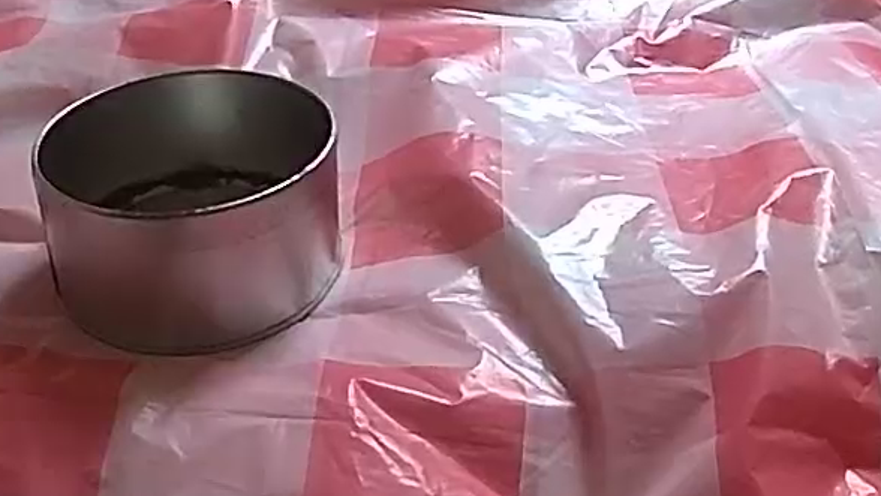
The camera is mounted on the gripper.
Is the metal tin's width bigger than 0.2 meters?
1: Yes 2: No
2
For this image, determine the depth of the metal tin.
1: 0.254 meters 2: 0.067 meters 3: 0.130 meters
1
